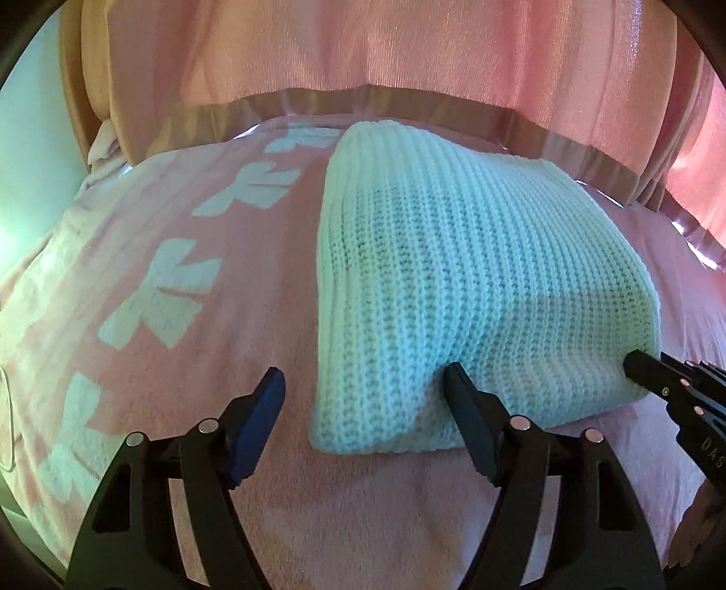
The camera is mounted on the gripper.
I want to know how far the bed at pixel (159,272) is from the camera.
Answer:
I'd say 179 mm.
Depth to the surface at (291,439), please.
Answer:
Roughly 117 mm from the viewpoint.
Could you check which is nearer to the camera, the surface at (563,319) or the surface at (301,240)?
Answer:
Should be the surface at (563,319).
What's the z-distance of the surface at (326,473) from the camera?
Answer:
Around 107 mm.
